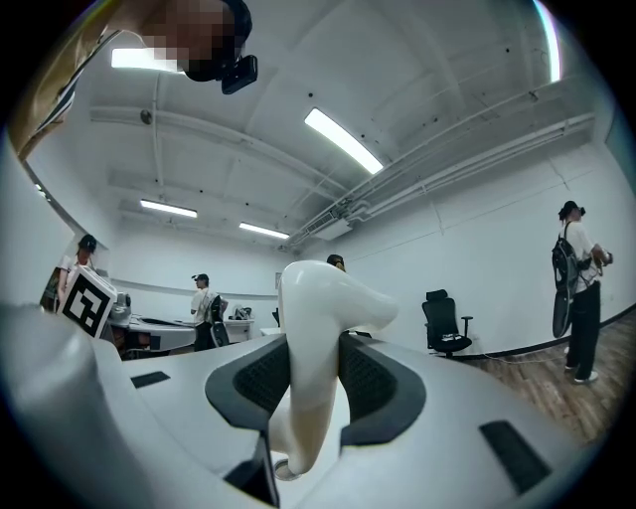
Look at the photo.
Looking at this photo, what's the depth of pixel (272,275)? 15.4 ft
For this image, is the camera closer to pixel (313,210) or not, when compared with pixel (393,150)? No
At what distance from the camera does pixel (374,209) appear? 8.9 ft
If I'm looking through this camera, how far away is pixel (451,318)? 5.7 ft
Depth reading at pixel (251,168)? 7.9 ft
What depth does the camera see pixel (411,137) at? 6.5 ft
